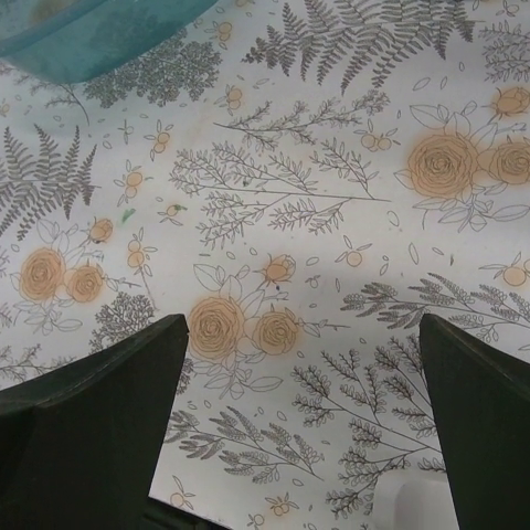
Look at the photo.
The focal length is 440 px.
Tell me which way, left or right, the TCP should go for the blue translucent tub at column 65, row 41.
Answer: Left
Along the direction of approach, how far does the blue translucent tub lie ahead of the tips?
Answer: 20 cm
